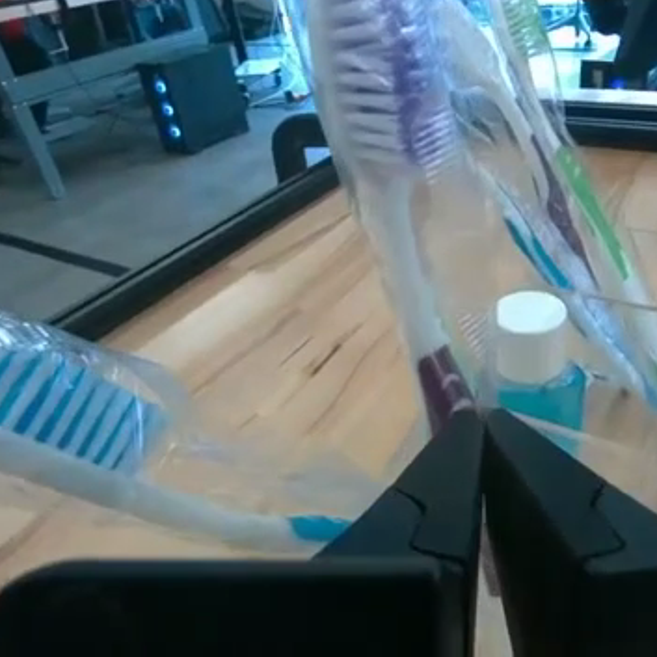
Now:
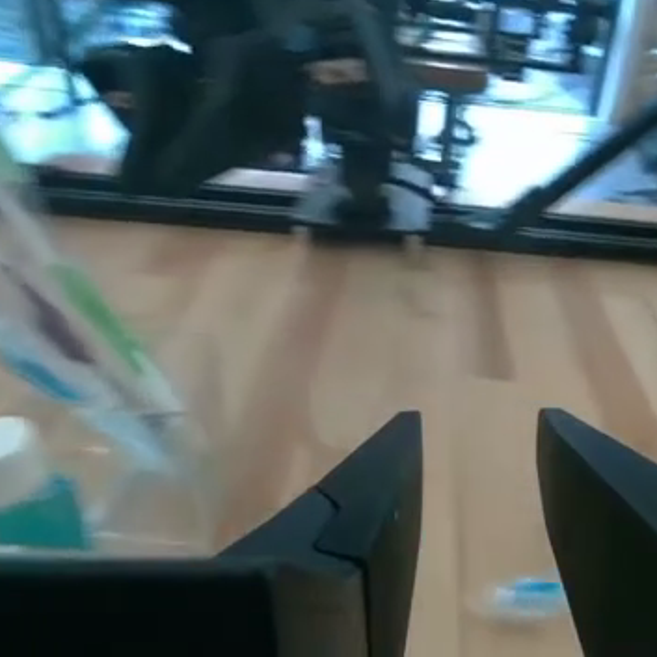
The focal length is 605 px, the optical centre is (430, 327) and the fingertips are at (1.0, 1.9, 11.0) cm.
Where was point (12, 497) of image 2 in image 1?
[540, 377]
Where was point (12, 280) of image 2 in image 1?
[539, 157]
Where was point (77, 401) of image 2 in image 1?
[569, 290]
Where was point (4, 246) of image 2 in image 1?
[532, 123]
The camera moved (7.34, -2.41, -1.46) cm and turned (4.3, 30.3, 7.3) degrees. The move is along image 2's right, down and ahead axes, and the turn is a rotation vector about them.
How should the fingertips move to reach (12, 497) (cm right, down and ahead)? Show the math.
Match in image 1: (540, 377)
Lens distortion: small
With the camera's turn undone = (540, 377) rotated by (-4.3, -30.3, -7.3) degrees = (219, 434)
Parallax in x = 219 - 12 = 207 px
Pixels from centre = 219 - 430 = -211 px
Depth = (focal length · move right - pixels from centre · move ahead) / parallax = (605 · 7.34 - (-211) · (-1.46)) / 207 = (4440.7 - 308.06) / 207 = 4132.64 / 207 = 20.0 cm
Right of the camera ≈ -14.0 cm
Down from the camera ≈ 5.7 cm
Offset = (right, down, depth) - fingertips = (-14.0, 5.7, 20.0) - (1.0, 1.9, 11.0) = (-15.0, 3.8, 9.0) cm
Between the fingers? no
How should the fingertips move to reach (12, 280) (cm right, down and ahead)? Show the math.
Match in image 1: (539, 157)
Lens distortion: small
With the camera's turn undone = (539, 157) rotated by (-4.3, -30.3, -7.3) degrees = (189, 206)
Parallax in x = 189 - 12 = 177 px
Pixels from centre = 189 - 430 = -241 px
Depth = (focal length · move right - pixels from centre · move ahead) / parallax = (605 · 7.34 - (-241) · (-1.46)) / 177 = (4440.7 - 351.86) / 177 = 4088.84 / 177 = 23.1 cm
Right of the camera ≈ -16.2 cm
Down from the camera ≈ -1.8 cm
Offset = (right, down, depth) - fingertips = (-16.2, -1.8, 23.1) - (1.0, 1.9, 11.0) = (-17.2, -3.7, 12.1) cm
Between the fingers? no
